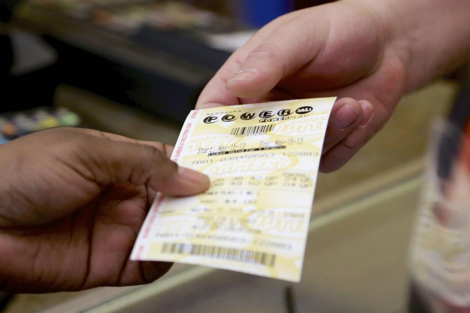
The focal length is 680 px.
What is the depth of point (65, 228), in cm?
39.1
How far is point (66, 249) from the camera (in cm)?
38.6
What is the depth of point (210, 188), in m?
0.357
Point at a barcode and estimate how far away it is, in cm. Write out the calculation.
Pixel: (221, 253)
Edge pixels: (162, 246), (275, 259)
Span in pixels = √((275 - 162)² + (259 - 246)²) = 114 px
Actual span ≈ 5.4 cm
Distance from the camera = focal length · actual span / span in pixels = 680 · 5.4 / 114 = 32.2 cm
